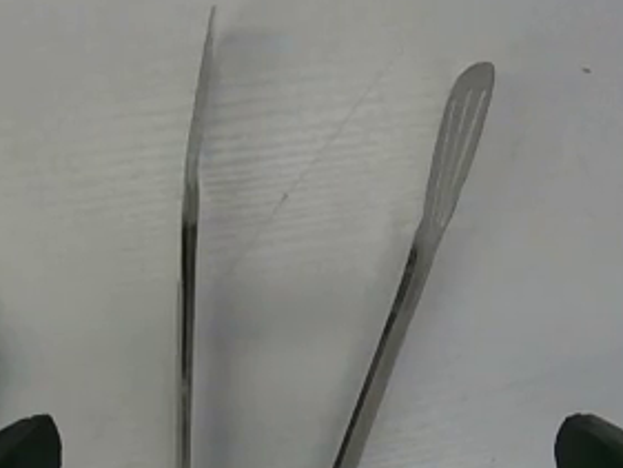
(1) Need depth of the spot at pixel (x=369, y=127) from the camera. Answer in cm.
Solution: Approximately 30.2 centimetres
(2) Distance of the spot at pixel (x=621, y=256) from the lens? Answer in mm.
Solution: Approximately 307 millimetres
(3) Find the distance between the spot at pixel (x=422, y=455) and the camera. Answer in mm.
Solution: Approximately 300 millimetres
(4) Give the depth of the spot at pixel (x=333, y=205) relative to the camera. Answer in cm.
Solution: Approximately 30.1 centimetres
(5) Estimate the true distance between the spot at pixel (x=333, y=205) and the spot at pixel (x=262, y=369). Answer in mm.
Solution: Approximately 61 millimetres
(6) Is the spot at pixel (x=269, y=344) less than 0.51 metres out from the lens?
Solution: Yes
